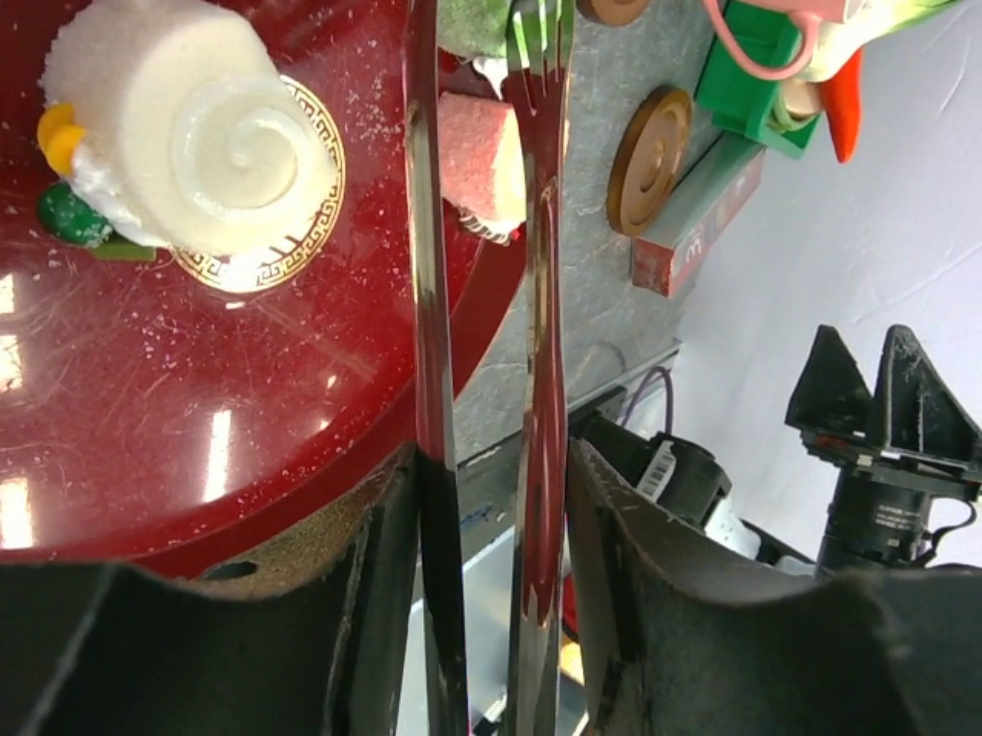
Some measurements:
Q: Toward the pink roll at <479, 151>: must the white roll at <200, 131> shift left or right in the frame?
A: right
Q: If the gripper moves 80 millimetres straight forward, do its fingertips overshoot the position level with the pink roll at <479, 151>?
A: nope
